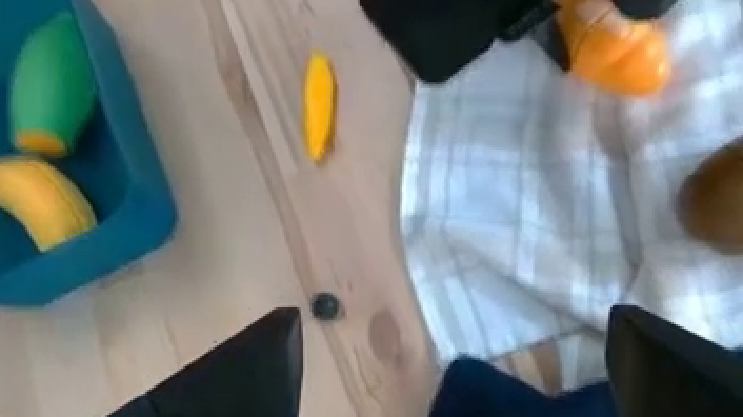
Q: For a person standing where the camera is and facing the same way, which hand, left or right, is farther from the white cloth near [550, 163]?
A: Left.
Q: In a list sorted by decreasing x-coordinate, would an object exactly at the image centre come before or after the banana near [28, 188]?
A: Before.
